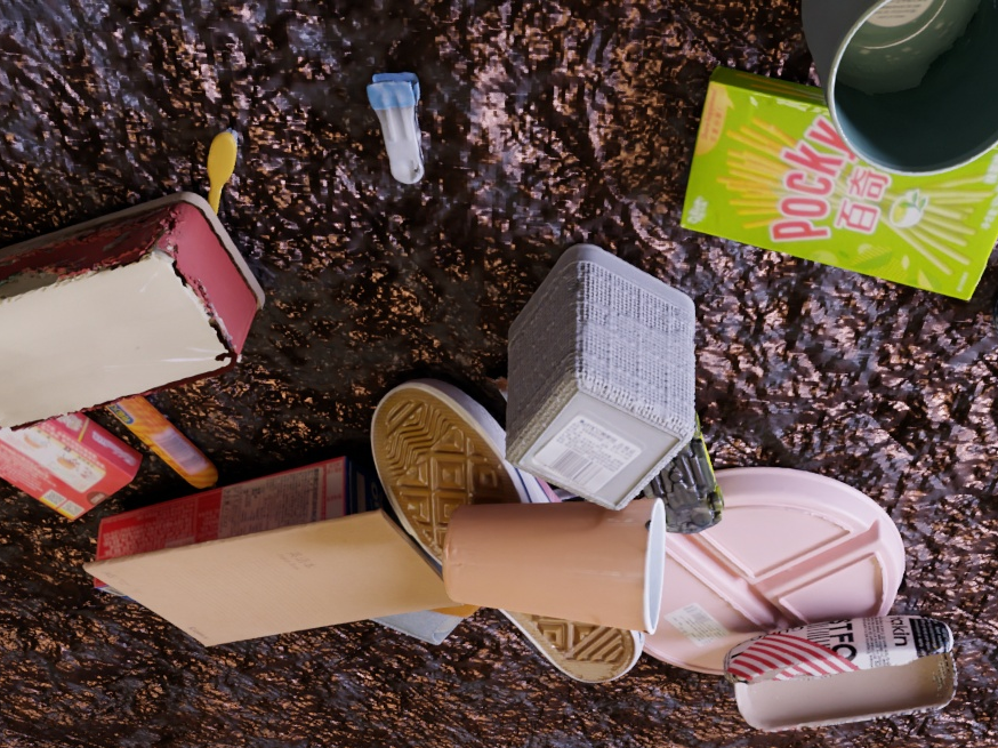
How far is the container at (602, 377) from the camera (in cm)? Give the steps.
Edges: (600, 248), (600, 505)
True size: about 14.6 cm
Size in the image = 505 - 248 = 257 px
Focal length: about 1050 px
Depth = focal length * true size / size in the image = 1050 * 14.6 / 257 = 59.6 cm
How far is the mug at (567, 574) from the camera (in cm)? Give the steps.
Edges: (444, 549), (664, 568)
True size: about 13.0 cm
Size in the image = sqrt((664 - 444)^2 + (568 - 549)^2) = 221 px
Depth = focal length * true size / size in the image = 1050 * 13.0 / 221 = 61.8 cm
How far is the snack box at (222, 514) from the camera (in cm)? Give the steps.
Edges: (97, 541), (376, 479)
True size: about 20.0 cm
Size in the image = sqrt((376 - 97)^2 + (541 - 479)^2) = 286 px
Depth = focal length * true size / size in the image = 1050 * 20.0 / 286 = 73.4 cm
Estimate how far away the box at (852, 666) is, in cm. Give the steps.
Edges: (725, 675), (953, 645)
True size: about 16.8 cm
Size in the image = sqrt((953 - 725)^2 + (675 - 645)^2) = 230 px
Depth = focal length * true size / size in the image = 1050 * 16.8 / 230 = 76.7 cm
